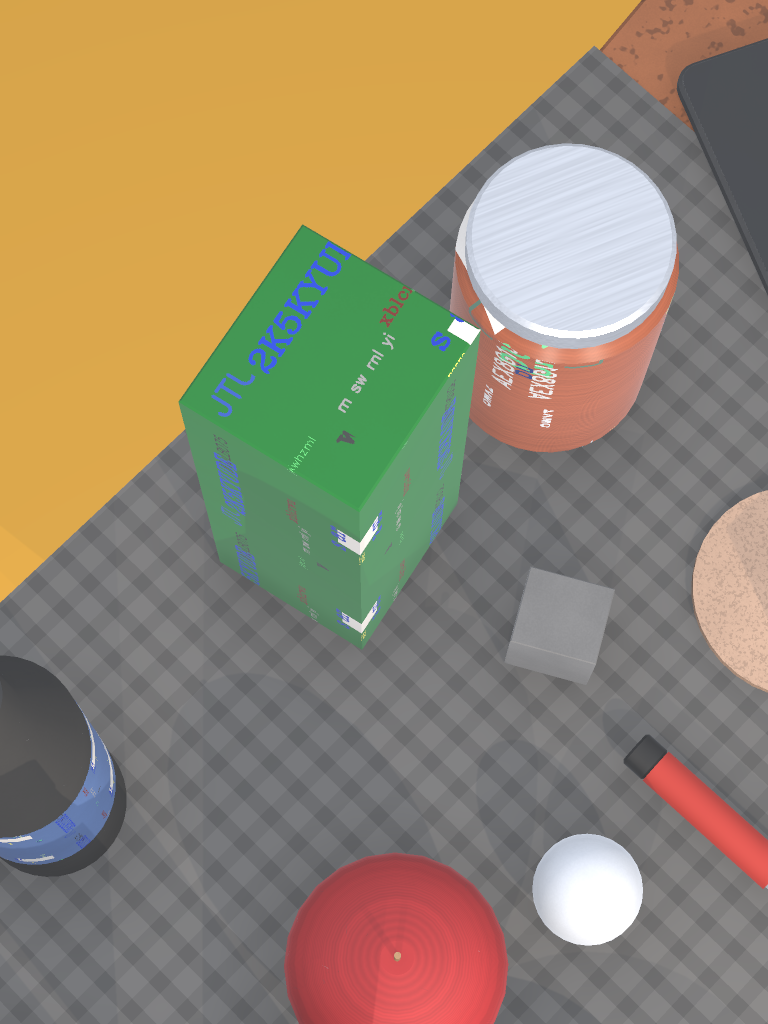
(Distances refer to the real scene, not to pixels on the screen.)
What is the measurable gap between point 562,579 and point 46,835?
228mm

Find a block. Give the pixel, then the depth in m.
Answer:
(559, 625), 0.849 m

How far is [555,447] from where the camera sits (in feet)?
2.950

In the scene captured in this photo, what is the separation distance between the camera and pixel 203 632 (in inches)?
34.99

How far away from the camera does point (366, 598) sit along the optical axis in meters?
0.815

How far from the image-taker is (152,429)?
5.644ft

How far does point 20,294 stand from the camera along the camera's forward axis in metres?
1.752

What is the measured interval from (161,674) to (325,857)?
3.97 inches

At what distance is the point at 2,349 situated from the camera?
173.9cm

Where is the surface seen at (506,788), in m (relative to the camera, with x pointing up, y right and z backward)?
(-0.112, 0.050, -0.871)

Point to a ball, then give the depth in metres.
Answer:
(587, 889), 0.818 metres

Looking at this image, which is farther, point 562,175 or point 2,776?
point 562,175

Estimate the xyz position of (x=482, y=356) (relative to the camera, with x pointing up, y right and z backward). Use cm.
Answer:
(6.0, 3.8, -83.3)

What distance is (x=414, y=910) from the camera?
2.569ft

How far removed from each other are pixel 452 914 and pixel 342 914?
0.132 ft

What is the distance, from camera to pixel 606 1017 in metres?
0.846

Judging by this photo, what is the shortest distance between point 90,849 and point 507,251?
11.06 inches

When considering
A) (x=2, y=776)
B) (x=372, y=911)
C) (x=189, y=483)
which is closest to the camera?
(x=2, y=776)

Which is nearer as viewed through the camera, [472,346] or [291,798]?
[472,346]
